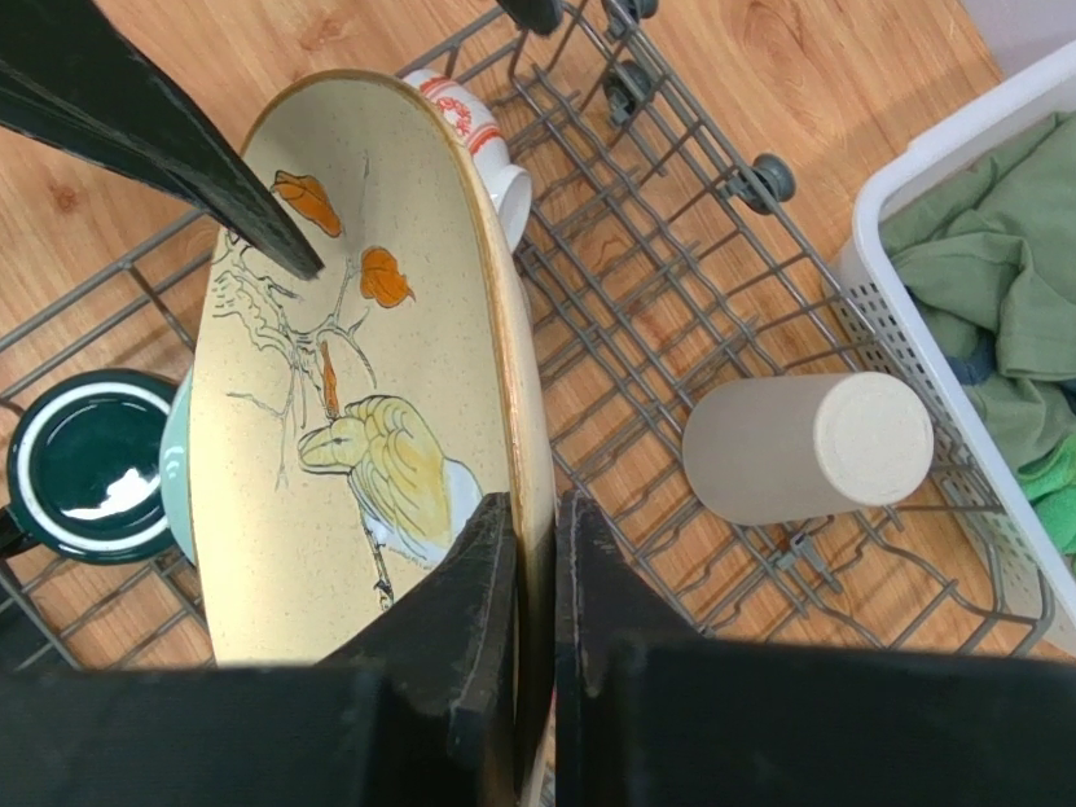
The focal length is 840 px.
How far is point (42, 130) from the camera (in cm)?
17.1
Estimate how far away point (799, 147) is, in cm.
55.0
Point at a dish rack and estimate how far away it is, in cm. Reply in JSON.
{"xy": [690, 298], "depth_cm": 51.9}
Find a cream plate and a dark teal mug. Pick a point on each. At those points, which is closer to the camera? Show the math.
Cream plate: at (368, 402), depth ≈ 21.0 cm
Dark teal mug: at (86, 503), depth ≈ 34.1 cm
Compare the depths: 21.0 < 34.1
Answer: cream plate
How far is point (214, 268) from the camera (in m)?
0.260
